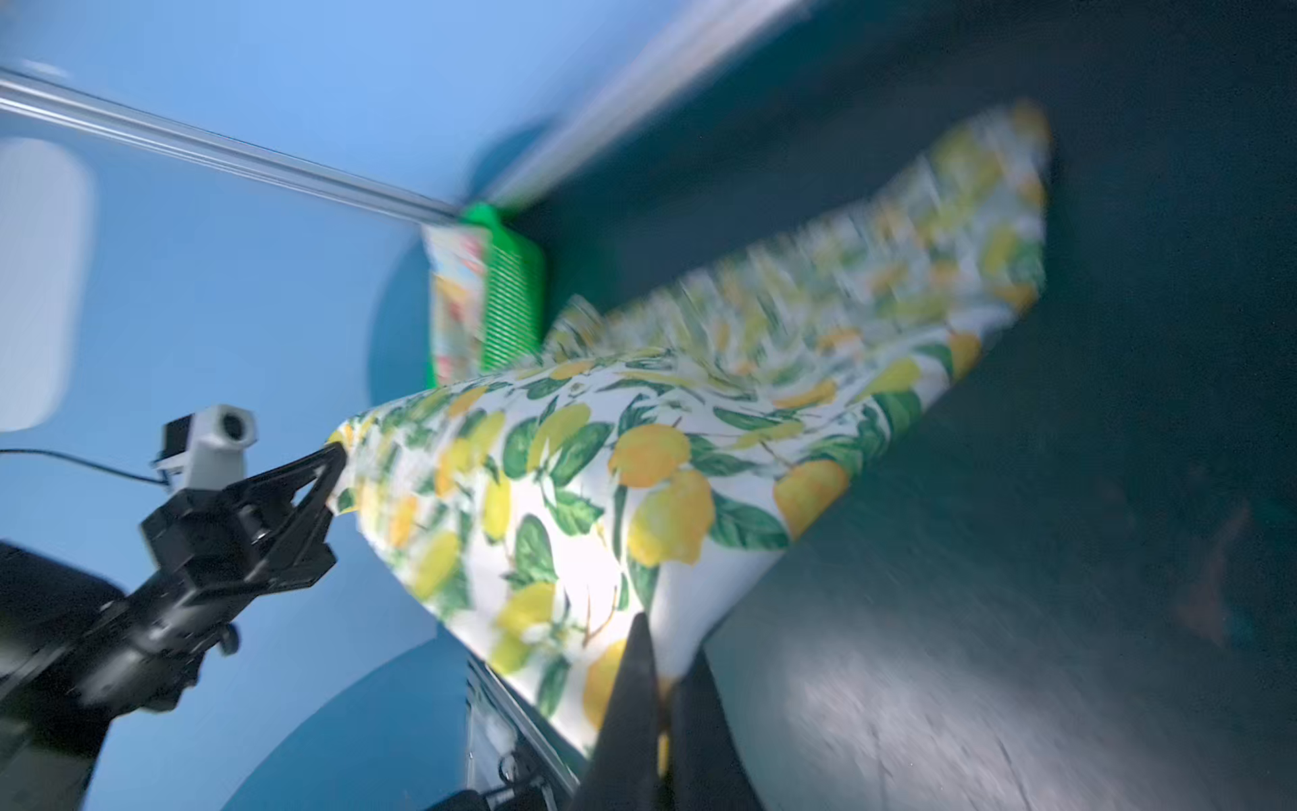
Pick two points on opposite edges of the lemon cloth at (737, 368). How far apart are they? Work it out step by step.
Real span ≈ 36.3 cm
Endpoints: (433, 612), (1044, 123)
Span in pixels = sqrt((1044 - 433)^2 + (612 - 123)^2) = 783 px
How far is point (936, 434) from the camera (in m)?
0.266
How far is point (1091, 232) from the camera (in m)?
0.220
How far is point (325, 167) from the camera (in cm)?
66.5
